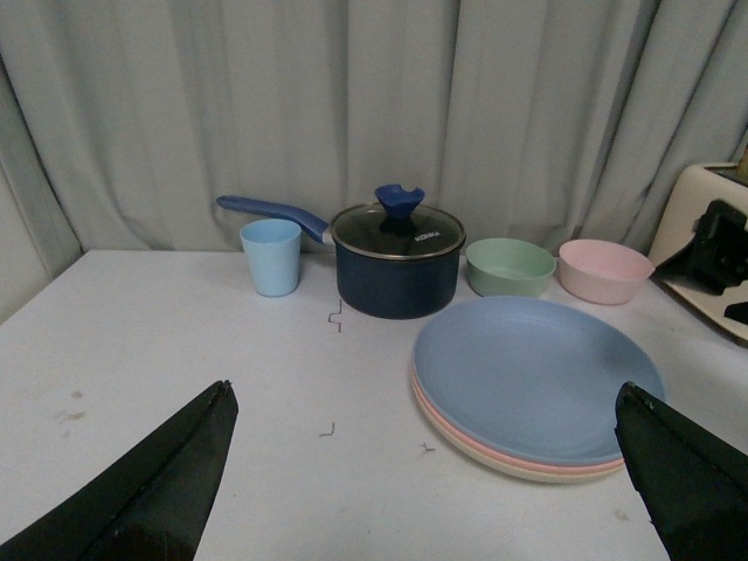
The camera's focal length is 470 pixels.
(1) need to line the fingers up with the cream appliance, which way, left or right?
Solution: Right.
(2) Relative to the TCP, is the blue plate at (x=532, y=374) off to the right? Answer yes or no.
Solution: Yes.
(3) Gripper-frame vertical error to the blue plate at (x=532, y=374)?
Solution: Down 0.244 m.
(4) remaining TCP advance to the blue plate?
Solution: 0.288 m.
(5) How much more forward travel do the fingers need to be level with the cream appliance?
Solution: 0.279 m.
